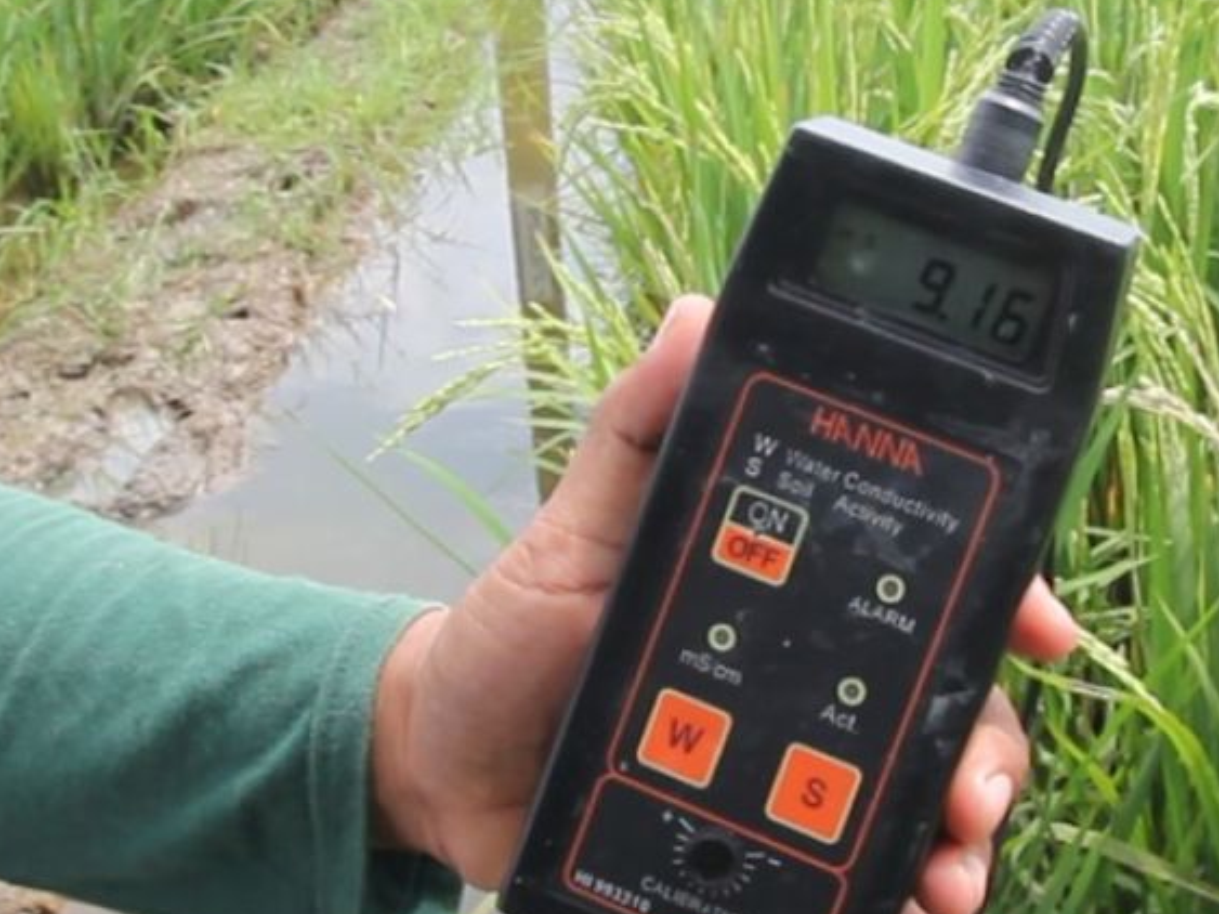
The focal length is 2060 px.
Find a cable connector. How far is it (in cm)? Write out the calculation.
Pixel: (1027, 102)
Edge pixels: (990, 174), (1072, 14)
Apparent span = √((1072 − 990)² + (174 − 14)²) = 180 px
True span ≈ 3.7 cm
Distance = focal length × true span / apparent span = 2060 × 3.7 / 180 = 42.3 cm
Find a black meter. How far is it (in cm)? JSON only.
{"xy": [830, 564], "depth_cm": 43.3}
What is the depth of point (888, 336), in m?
0.429
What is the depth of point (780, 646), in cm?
43.4
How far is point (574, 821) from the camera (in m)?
0.437
